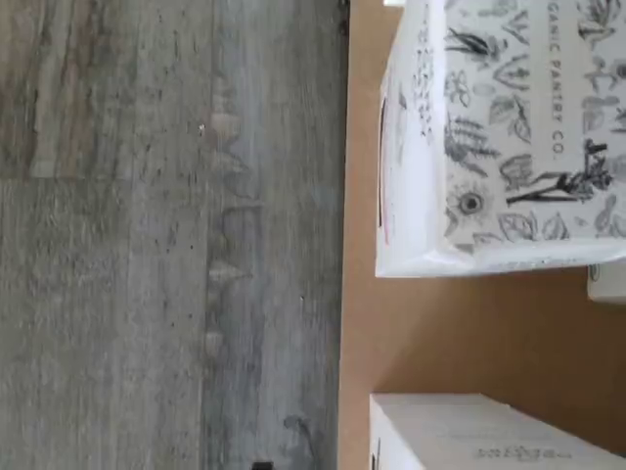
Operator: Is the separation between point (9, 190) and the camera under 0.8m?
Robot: Yes
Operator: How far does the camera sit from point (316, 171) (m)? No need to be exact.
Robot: It's 0.43m away.
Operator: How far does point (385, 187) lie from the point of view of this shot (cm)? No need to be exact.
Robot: Approximately 29cm.
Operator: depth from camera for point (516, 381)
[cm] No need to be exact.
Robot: Roughly 34cm from the viewpoint.
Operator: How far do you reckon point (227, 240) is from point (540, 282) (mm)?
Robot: 211mm
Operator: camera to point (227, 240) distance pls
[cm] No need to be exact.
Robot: Approximately 42cm.
